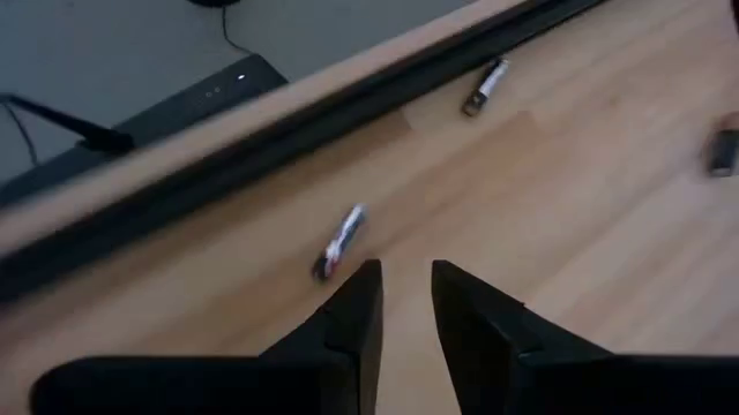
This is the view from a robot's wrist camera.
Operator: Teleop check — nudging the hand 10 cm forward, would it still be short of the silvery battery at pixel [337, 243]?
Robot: Nope.
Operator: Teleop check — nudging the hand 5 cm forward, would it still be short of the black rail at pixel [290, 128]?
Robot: Yep.
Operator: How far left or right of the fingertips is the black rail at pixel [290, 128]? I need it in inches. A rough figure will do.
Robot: 2 in left.
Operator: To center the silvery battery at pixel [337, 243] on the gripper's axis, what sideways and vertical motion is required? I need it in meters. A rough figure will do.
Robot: 0.03 m left, then 0.03 m down.
